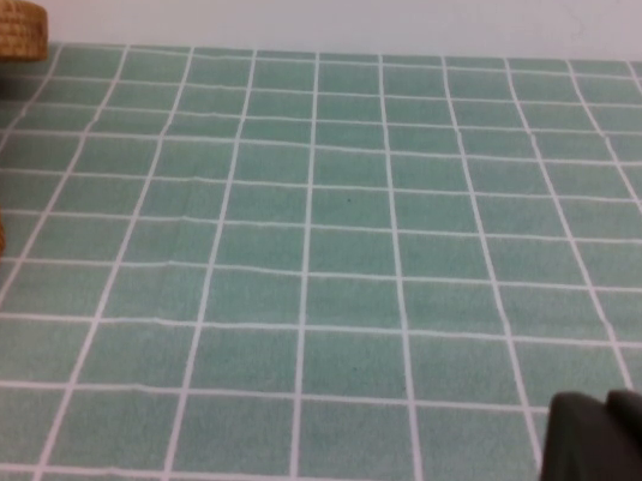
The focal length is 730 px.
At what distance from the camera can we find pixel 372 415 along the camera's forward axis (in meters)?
0.309

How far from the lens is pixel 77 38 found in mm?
568

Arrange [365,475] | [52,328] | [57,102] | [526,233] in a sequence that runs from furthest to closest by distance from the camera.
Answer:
1. [57,102]
2. [526,233]
3. [52,328]
4. [365,475]

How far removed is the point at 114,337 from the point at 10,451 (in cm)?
6.8

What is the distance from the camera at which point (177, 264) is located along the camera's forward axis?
0.376 metres

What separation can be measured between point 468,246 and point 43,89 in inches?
12.30

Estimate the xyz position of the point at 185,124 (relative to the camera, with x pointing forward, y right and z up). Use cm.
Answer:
(48.3, -9.0, 7.7)

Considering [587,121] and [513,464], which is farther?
[587,121]

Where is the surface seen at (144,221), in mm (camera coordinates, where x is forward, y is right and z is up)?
(402, -98, 11)

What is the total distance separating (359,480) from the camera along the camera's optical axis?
285 mm

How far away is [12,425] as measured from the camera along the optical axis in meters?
0.295

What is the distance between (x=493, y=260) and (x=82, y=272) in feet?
0.704

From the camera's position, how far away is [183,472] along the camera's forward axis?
283 millimetres

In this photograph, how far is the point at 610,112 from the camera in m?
0.522

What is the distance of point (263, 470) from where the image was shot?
286mm

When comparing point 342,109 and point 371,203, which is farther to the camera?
point 342,109

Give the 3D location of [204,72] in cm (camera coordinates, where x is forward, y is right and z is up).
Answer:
(53.9, -8.6, 12.4)

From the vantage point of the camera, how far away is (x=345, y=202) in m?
0.426

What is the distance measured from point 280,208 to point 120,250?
93mm

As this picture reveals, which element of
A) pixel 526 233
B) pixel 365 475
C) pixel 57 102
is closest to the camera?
pixel 365 475

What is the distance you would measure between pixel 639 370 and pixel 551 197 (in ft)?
0.440

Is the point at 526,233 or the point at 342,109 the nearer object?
the point at 526,233

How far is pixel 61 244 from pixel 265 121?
16.8cm
